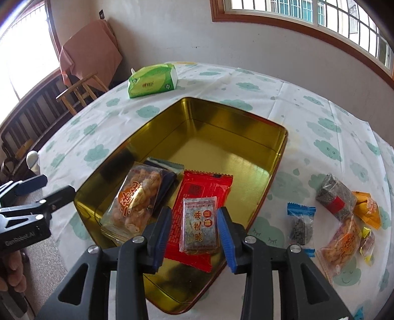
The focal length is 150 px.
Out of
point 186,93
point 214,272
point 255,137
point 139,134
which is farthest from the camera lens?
point 186,93

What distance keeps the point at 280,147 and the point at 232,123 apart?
81mm

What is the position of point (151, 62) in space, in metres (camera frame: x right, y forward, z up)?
(-0.527, 1.509, 1.173)

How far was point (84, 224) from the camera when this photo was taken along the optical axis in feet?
0.378

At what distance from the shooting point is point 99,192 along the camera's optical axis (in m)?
0.172

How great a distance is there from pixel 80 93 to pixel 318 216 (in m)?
1.380

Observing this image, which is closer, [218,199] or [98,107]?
[218,199]

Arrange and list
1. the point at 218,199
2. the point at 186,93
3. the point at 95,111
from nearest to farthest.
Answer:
1. the point at 218,199
2. the point at 186,93
3. the point at 95,111

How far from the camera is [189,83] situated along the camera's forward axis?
411 mm

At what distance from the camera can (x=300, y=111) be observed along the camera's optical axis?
0.944ft

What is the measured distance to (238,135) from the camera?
243mm

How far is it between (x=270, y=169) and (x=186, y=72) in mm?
458

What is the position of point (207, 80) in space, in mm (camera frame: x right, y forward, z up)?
(32, 406, 233)

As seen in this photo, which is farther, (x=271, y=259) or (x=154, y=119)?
(x=154, y=119)

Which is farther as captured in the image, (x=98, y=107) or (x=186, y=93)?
(x=98, y=107)

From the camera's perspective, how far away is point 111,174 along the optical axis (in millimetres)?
184

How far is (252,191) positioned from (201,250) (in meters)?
0.101

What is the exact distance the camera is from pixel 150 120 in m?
0.209

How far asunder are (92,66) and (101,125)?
196.4 cm

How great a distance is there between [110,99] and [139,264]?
51.2 centimetres

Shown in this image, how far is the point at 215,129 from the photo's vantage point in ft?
0.842

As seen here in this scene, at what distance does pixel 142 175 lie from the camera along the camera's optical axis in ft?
0.546

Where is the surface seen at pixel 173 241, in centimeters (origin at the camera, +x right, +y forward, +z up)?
(-2.3, 13.6, -8.0)
